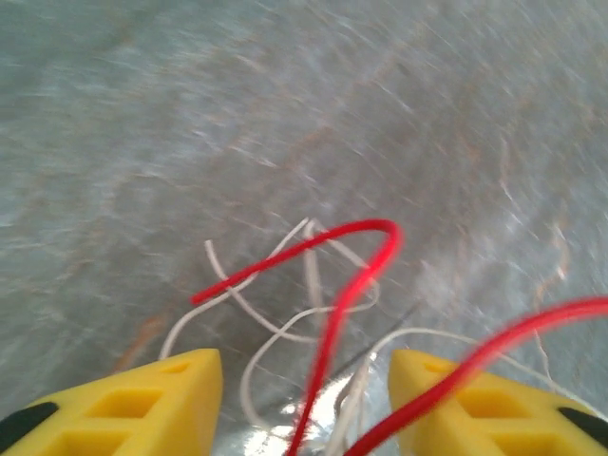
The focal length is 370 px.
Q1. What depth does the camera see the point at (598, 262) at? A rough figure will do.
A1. 10 inches

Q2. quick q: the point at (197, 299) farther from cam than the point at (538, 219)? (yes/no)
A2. No

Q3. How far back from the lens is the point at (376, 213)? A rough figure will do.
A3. 7 inches

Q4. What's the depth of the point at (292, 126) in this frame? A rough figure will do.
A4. 7 inches

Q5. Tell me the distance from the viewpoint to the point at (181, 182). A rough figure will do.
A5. 6 inches

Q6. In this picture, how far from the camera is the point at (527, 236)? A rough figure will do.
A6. 9 inches

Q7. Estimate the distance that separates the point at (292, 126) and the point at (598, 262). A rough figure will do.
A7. 9 inches

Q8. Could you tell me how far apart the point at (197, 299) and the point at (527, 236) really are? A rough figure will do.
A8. 8 inches

